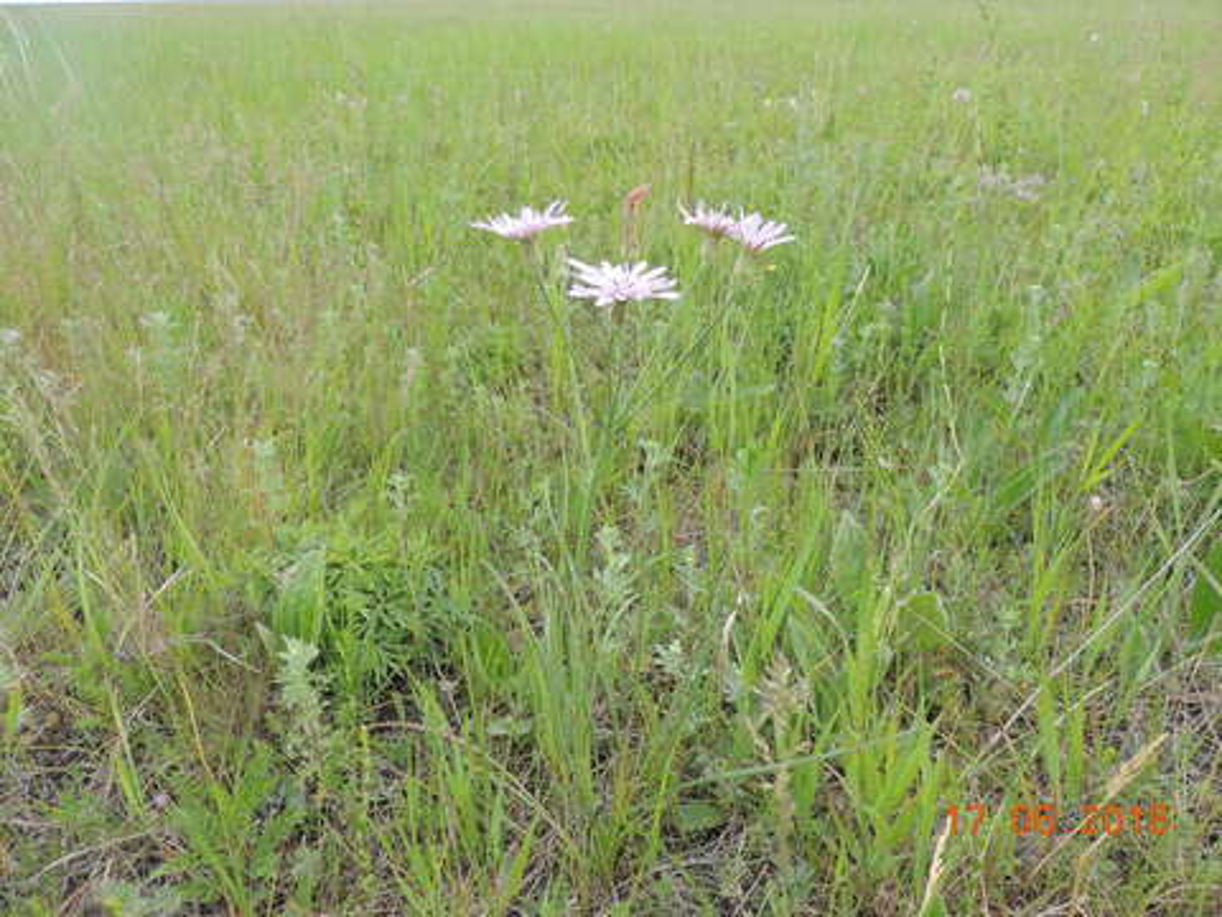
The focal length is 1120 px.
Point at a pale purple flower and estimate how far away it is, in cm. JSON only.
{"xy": [619, 284], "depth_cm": 47.8}
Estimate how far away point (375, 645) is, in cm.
50.2
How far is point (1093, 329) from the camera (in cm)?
69.7
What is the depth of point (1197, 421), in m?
0.605
